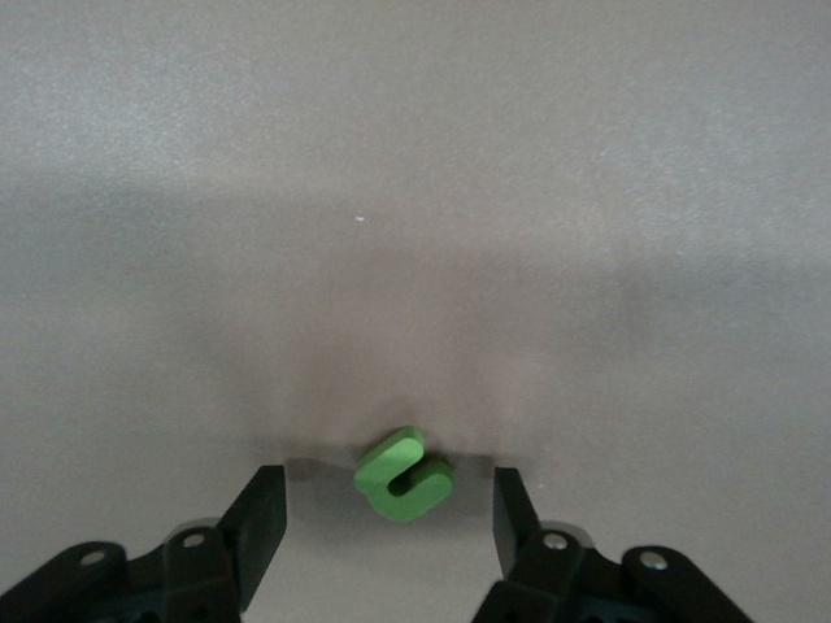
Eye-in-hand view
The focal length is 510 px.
<question>Under 33 mm from my fingertips to the small green letter? Answer in JSON.</question>
<answer>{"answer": true}</answer>
